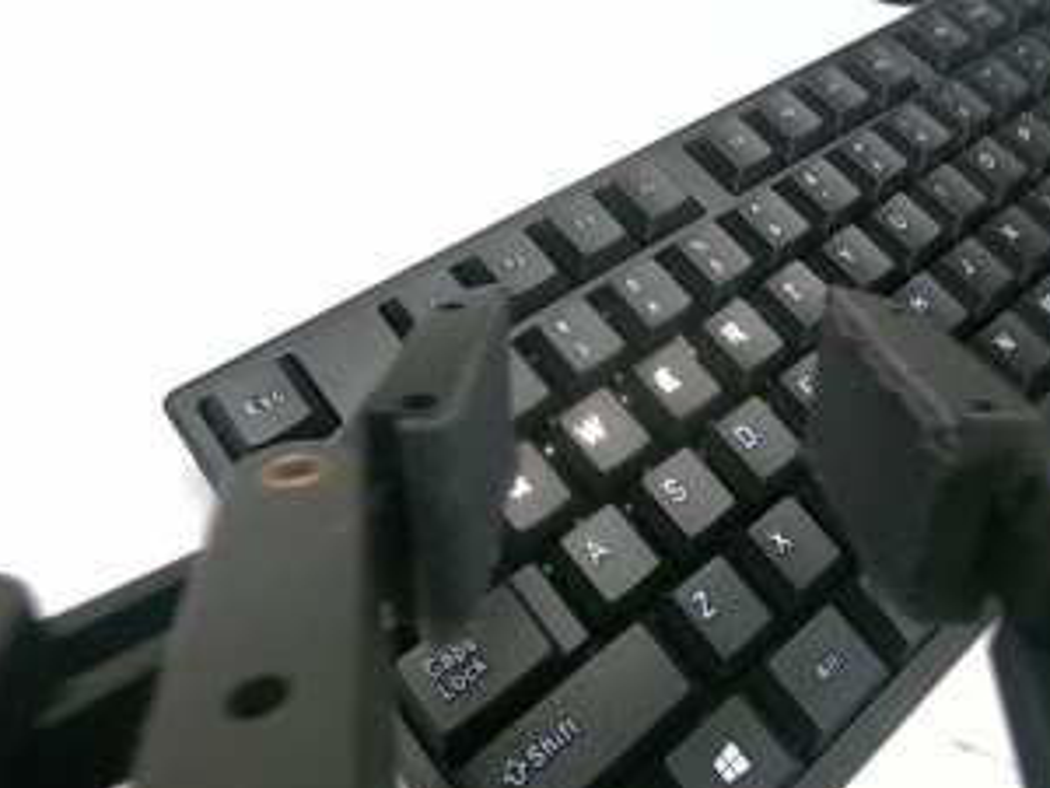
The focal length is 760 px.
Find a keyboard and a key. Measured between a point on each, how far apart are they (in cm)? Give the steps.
Keyboard: pixel (1048, 166), depth ≈ 20.1 cm
Key: pixel (593, 726), depth ≈ 12.0 cm
Difference across the image ≈ 16.6 cm
Depth difference = 20.1 − 12.0 = 8.1 cm
Straight-line distance = √(difference across the image² + depth difference²) = √(16.6² + 8.1²) = 18.5 cm
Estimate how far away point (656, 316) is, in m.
0.156
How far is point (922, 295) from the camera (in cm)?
17.0
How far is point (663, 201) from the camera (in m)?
0.171
